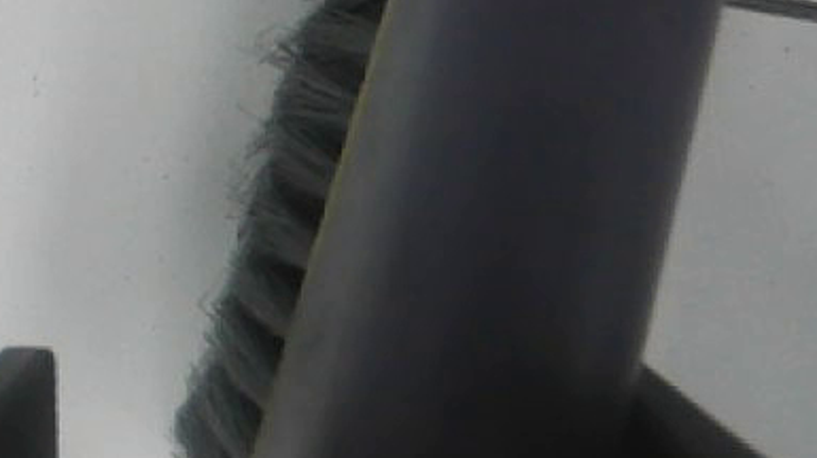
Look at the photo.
<question>Would a block dropped immediately to the image-left of the handle at (520, 206) crowd the space between the handle at (520, 206) and the black bristles at (285, 206)?</question>
<answer>yes</answer>
<question>Suppose the lens is sharp at the distance of the handle at (520, 206). Is the black bristles at (285, 206) blurry from being behind the focus or in front of the focus?</question>
<answer>behind the focus</answer>
<question>To find the black bristles at (285, 206) in the image after spotting the handle at (520, 206), should I look right or left?</question>
<answer>left</answer>
<question>Assuming the black bristles at (285, 206) and the handle at (520, 206) were identical in real size, which would cover fewer pixels, the black bristles at (285, 206) or the handle at (520, 206)?</question>
<answer>the black bristles</answer>
